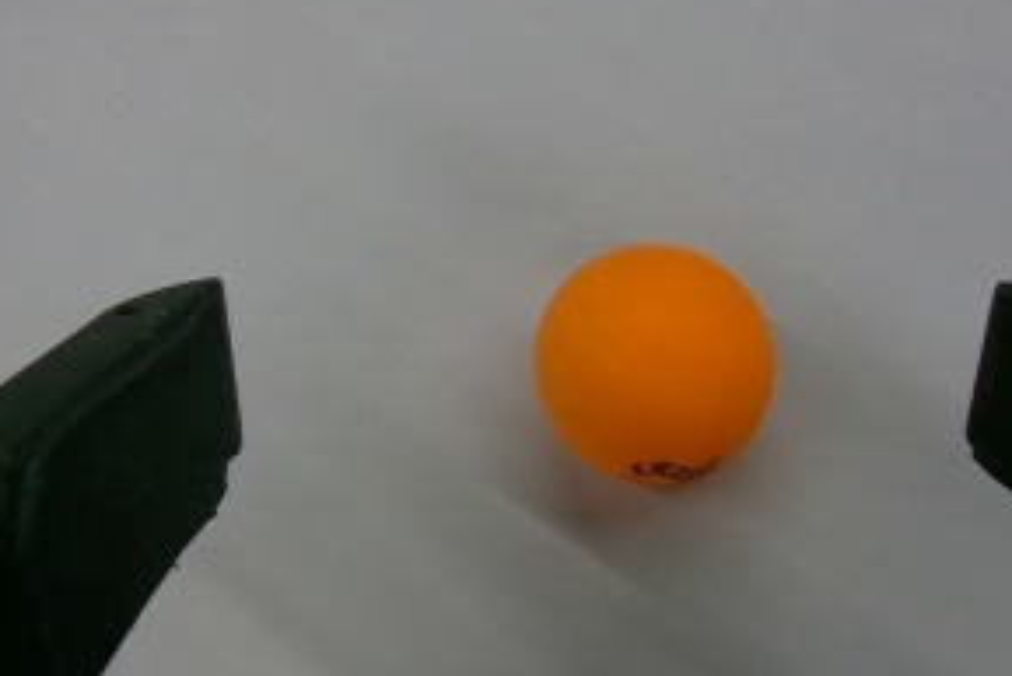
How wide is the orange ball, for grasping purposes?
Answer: 38 mm.
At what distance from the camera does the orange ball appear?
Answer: 111 mm.
